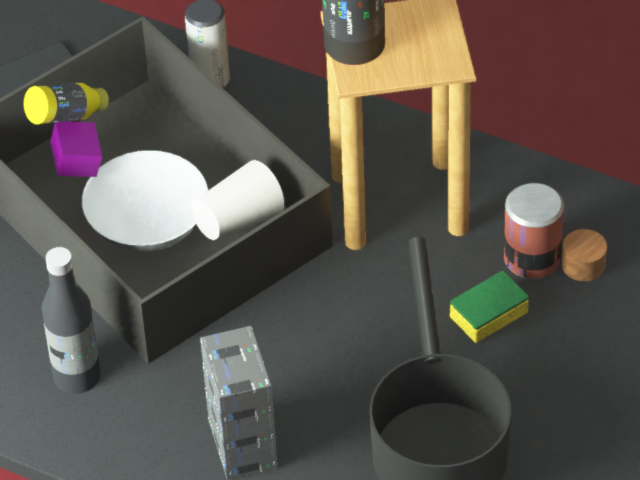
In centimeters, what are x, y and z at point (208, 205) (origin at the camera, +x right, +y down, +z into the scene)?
(-14.2, -4.4, 360.3)

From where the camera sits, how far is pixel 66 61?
3.757m

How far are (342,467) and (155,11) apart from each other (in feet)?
5.969

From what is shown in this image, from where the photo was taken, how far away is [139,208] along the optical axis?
12.255ft

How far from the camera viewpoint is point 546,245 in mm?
3594

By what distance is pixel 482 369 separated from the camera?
3.436 m

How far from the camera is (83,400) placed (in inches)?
139.39

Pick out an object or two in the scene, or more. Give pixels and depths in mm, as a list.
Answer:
- sponge [489,306]: 3576 mm

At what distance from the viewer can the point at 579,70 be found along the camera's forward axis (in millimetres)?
4984

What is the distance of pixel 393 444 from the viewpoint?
11.405 feet

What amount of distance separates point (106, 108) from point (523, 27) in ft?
4.523

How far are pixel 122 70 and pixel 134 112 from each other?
0.060 m

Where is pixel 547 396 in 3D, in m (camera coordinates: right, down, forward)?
(0.283, 0.195, 3.522)

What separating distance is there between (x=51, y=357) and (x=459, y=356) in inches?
19.97

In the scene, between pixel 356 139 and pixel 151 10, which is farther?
pixel 151 10

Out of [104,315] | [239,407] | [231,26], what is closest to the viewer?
[239,407]

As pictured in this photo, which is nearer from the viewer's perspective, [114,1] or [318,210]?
[318,210]

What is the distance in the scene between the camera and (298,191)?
3.676m
